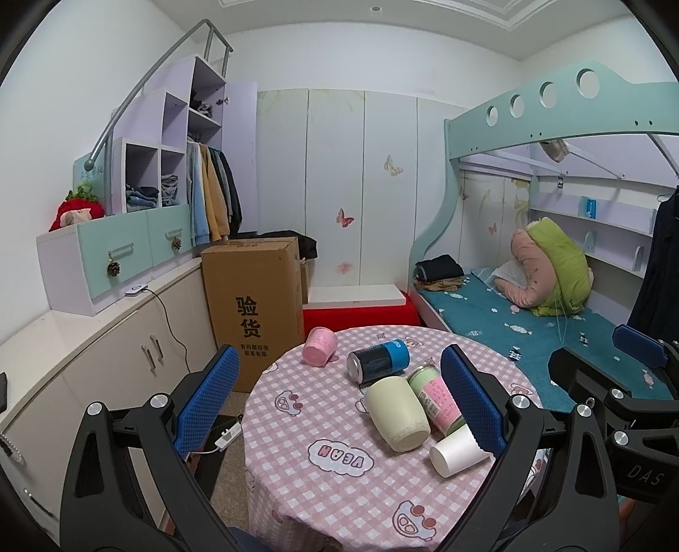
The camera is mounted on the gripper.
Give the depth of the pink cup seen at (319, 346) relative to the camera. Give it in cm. Roughly 52.1cm.
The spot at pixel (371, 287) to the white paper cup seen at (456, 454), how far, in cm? Roughly 165.2cm.
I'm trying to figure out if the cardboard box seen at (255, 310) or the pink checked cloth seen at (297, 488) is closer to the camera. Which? The pink checked cloth.
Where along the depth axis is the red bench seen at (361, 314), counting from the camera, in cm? Roughly 160.2cm.
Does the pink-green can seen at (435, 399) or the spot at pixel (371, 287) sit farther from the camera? The spot at pixel (371, 287).
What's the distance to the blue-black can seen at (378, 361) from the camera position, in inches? Roughly 18.2in.
